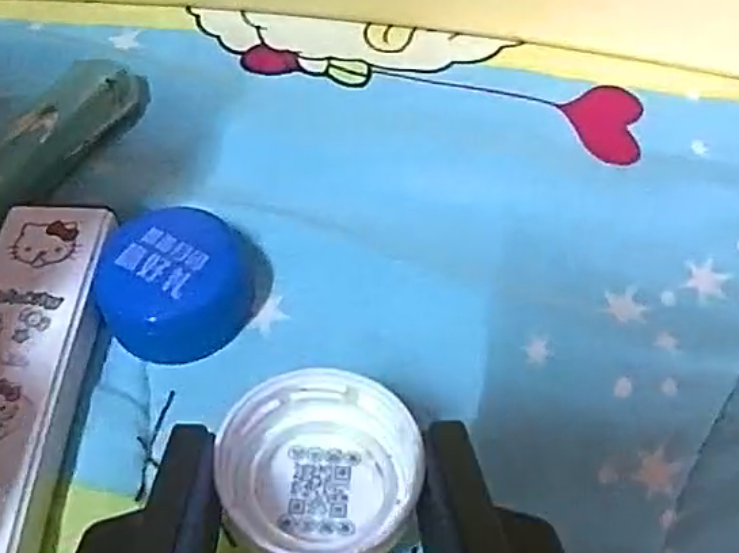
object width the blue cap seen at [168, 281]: 29 millimetres
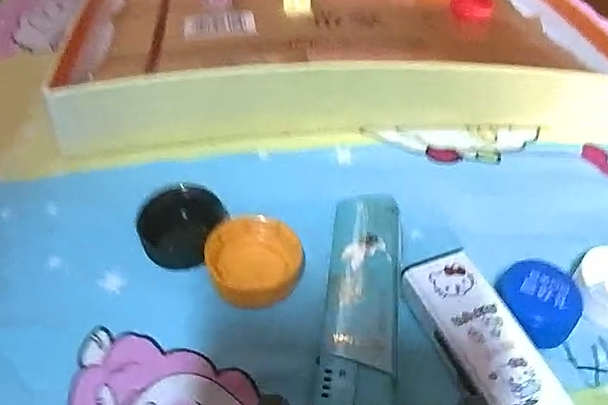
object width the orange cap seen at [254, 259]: 31 millimetres
